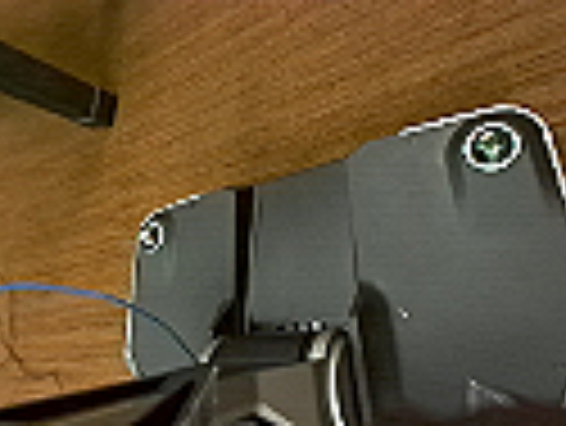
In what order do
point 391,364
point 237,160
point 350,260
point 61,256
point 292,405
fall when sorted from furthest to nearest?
point 61,256 > point 237,160 > point 350,260 > point 391,364 > point 292,405

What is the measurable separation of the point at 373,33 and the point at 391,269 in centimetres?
48.9

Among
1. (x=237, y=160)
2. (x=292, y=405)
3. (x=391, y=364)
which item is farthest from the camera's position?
(x=237, y=160)

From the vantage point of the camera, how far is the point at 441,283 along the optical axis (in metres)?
0.455

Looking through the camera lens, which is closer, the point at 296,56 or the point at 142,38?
the point at 296,56

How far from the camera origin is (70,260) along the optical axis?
1.017 meters

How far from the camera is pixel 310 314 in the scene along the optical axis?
55.4cm

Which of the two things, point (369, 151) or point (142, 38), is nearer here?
point (369, 151)

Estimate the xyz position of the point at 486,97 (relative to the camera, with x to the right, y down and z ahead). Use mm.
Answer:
(283, -161, 570)

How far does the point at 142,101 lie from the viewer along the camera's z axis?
3.279 ft

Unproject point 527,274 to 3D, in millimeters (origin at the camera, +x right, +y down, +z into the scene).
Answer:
(250, 63, 419)

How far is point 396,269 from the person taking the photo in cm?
48.1

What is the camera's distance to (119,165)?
3.281 ft

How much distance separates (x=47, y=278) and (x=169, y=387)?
93.0cm

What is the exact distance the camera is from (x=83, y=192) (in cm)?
103.5

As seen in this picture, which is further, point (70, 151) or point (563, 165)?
point (70, 151)

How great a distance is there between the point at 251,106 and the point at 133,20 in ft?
1.556

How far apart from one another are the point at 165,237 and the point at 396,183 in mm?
405

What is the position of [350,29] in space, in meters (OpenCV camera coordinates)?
(0.131, -0.354, 0.787)

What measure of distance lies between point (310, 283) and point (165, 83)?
65.9 cm

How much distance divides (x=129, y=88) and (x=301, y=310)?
2.552ft

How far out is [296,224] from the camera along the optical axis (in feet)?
2.053

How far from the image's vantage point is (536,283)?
0.413m
